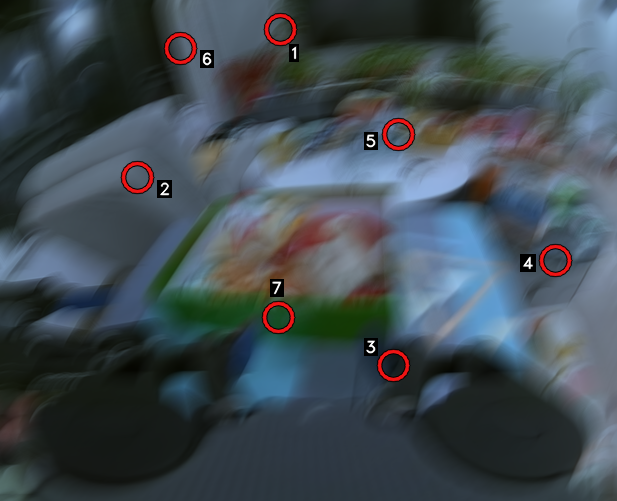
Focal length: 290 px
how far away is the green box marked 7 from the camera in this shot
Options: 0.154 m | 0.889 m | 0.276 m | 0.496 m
0.276 m
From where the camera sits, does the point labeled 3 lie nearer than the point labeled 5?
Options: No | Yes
Yes
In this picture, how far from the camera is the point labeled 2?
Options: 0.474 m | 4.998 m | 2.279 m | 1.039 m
0.474 m
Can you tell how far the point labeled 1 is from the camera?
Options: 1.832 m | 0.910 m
1.832 m
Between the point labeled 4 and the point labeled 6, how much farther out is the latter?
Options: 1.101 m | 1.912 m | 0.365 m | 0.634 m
1.101 m
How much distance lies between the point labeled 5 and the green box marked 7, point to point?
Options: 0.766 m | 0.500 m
0.766 m
